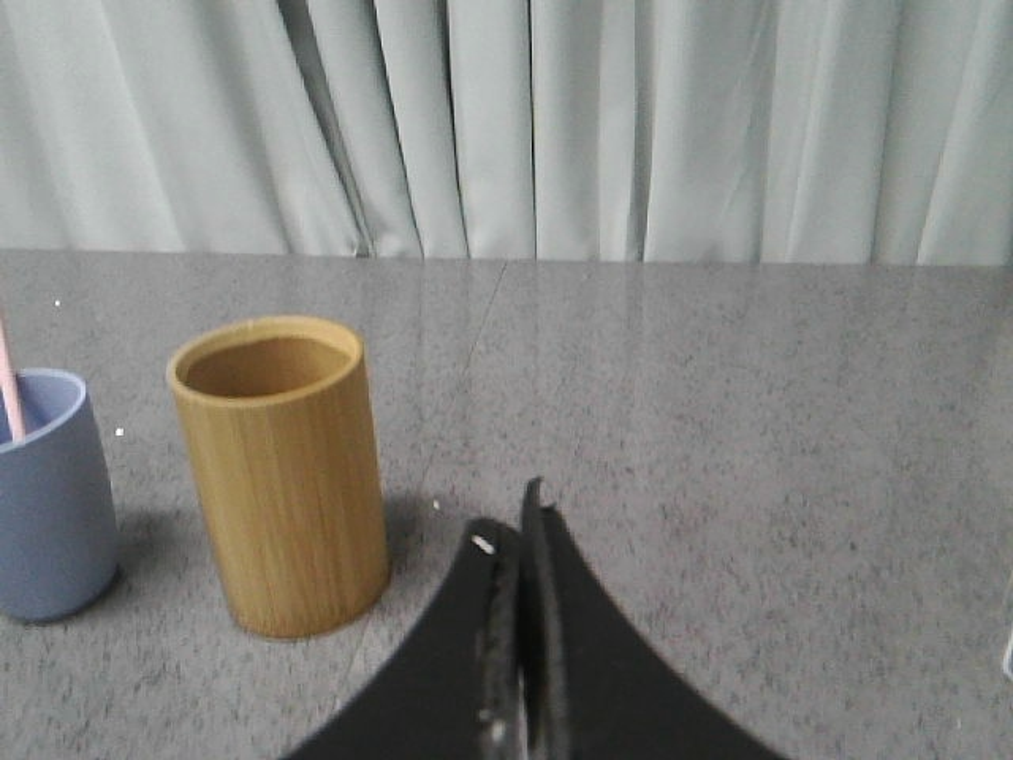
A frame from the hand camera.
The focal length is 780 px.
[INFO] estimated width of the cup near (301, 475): 3.0 in
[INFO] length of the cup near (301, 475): 5.8 in
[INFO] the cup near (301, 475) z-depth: 12.6 in
